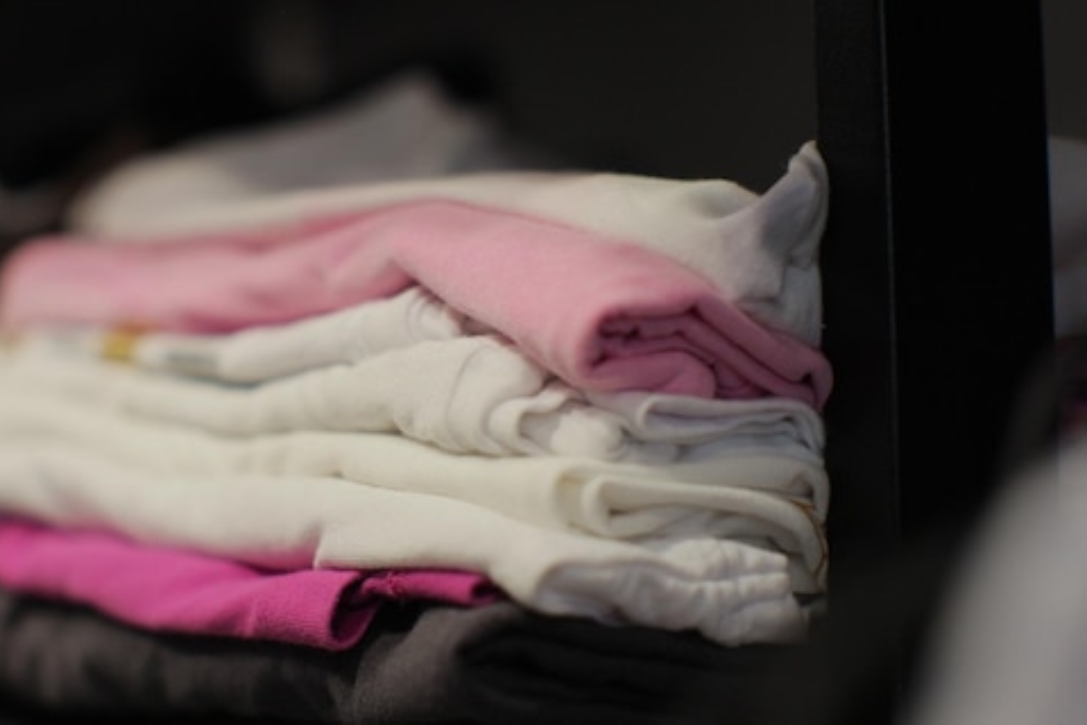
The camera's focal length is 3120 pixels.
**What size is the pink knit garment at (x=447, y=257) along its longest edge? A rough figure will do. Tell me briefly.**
Around 258 millimetres, longest side.

